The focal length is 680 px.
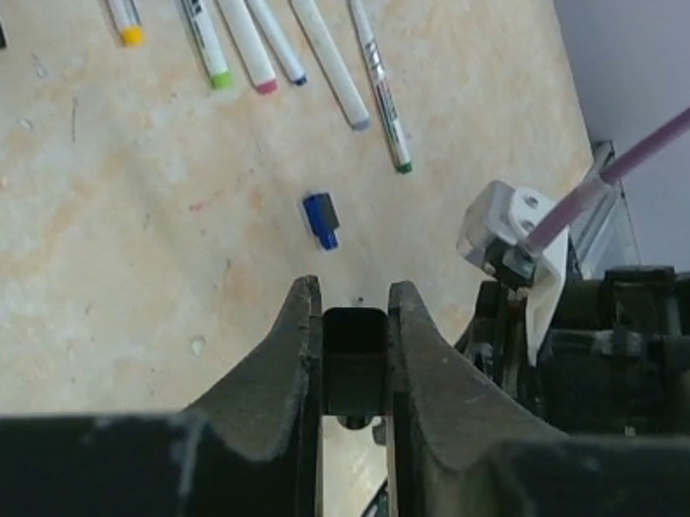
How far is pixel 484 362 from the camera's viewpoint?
32.4 centimetres

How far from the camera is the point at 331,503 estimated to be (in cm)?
41.1

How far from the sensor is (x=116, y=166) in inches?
12.01

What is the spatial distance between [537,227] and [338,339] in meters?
0.195

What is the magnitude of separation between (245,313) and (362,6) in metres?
0.220

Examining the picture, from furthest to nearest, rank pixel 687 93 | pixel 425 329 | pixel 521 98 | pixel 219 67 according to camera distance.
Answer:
pixel 687 93 → pixel 521 98 → pixel 219 67 → pixel 425 329

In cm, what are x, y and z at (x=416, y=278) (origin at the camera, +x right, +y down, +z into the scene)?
(5.2, 1.4, 49.3)

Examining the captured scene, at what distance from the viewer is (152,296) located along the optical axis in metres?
0.319

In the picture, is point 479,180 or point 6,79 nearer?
point 6,79

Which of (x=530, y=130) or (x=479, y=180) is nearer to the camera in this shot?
(x=479, y=180)

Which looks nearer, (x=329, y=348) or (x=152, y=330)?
(x=329, y=348)

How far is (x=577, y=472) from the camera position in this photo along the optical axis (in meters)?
0.033

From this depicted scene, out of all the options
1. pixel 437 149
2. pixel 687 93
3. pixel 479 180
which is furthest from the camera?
pixel 687 93

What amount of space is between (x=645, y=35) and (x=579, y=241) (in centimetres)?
25.4

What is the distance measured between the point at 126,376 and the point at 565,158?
562 mm

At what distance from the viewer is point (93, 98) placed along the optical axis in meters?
0.297

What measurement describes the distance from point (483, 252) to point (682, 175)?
24.78 inches

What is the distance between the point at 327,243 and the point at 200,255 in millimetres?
90

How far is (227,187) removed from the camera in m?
0.356

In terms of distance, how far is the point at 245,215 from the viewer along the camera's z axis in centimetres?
36.5

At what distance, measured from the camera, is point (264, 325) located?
374 mm

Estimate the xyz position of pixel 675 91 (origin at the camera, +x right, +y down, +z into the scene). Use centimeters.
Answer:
(38.4, -19.4, 77.0)

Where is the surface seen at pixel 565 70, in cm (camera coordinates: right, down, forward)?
(24.7, -21.1, 74.8)
